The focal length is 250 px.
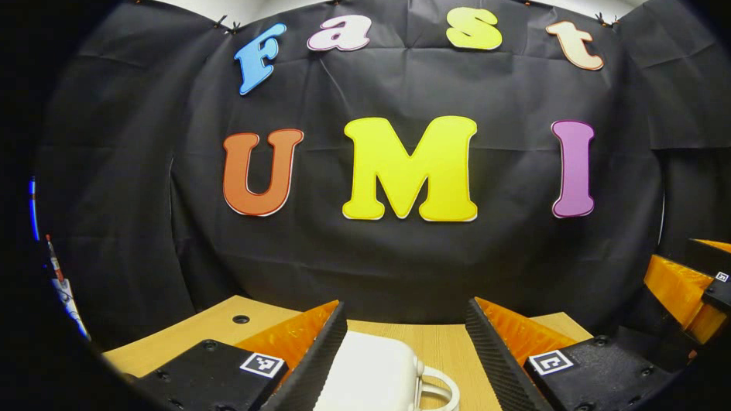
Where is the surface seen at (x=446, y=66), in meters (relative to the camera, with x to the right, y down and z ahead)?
(0.210, -0.446, 0.569)

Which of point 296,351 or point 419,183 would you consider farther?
point 419,183

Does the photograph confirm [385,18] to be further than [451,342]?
Yes

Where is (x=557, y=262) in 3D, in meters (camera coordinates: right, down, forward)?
(0.508, 0.183, 0.507)

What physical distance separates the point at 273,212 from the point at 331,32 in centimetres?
69.9

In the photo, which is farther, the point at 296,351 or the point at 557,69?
the point at 557,69

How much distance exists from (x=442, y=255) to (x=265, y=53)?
986 millimetres

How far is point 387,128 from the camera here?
597mm

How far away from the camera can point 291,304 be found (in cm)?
67.0

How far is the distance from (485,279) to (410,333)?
25.1 cm

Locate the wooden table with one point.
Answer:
[451,346]

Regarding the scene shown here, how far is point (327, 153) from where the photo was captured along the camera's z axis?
0.64 metres

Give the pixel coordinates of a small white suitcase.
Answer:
(370, 396)

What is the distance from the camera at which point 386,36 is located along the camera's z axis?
2.010ft

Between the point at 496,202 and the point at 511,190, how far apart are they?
5.3cm

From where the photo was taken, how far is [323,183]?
0.64 metres

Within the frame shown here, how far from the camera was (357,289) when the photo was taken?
2.048 ft

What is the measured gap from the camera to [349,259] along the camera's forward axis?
0.62 m

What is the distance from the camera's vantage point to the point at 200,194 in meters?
0.72
